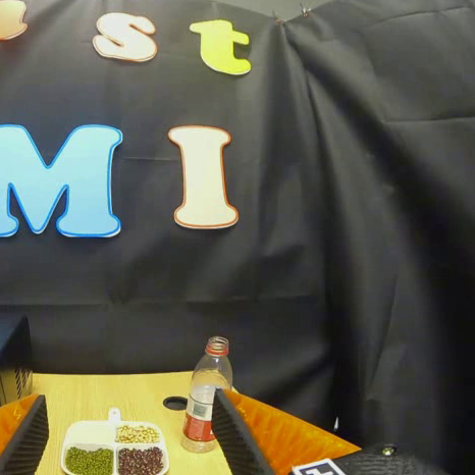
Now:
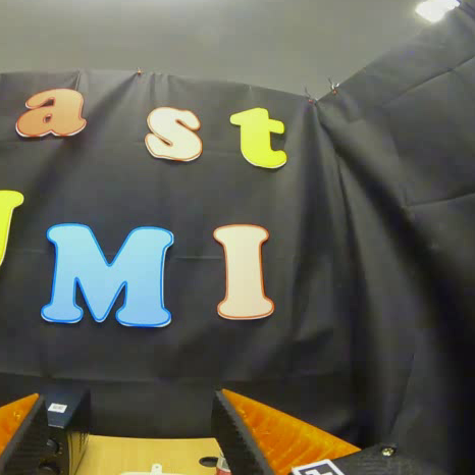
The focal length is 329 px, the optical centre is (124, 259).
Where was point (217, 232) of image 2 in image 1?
[173, 133]
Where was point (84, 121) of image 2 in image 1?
[24, 25]
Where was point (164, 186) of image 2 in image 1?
[113, 86]
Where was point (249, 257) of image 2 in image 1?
[209, 160]
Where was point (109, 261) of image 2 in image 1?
[48, 163]
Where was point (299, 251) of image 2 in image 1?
[265, 158]
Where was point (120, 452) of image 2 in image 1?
[70, 394]
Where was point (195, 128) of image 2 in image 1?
[150, 33]
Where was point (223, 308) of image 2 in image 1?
[181, 215]
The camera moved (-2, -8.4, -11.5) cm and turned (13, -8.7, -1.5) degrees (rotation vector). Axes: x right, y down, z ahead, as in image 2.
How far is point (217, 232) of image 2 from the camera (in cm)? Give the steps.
In image 1: (173, 133)
Lens distortion: too large to triangulate
Estimated depth ≈ 87.4 cm
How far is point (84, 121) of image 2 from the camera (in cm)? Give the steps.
In image 1: (24, 25)
Lens distortion: too large to triangulate
Estimated depth ≈ 96.8 cm
